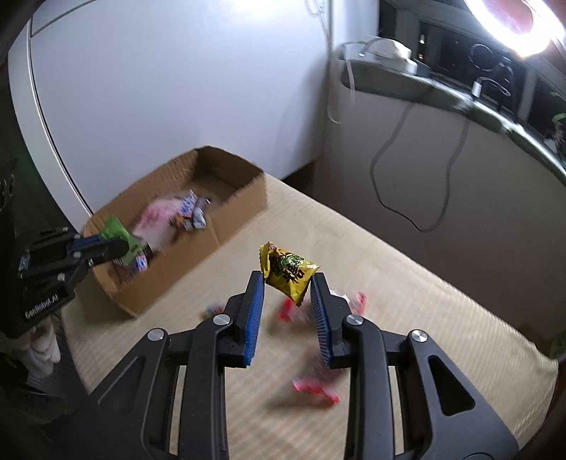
What's the distance to pixel <426, 322> from the camera position? [mm]
Looking through the camera, pixel <426, 322> is about 193 mm away.
what depth is pixel <115, 224> at
[mm]
The camera sees pixel <115, 224> at a depth of 147 mm.
Which of these two is further from the camera: pixel <366, 309>, pixel <269, 190>?
Measured from the camera, the farther of pixel <366, 309> and pixel <269, 190> is pixel <269, 190>.
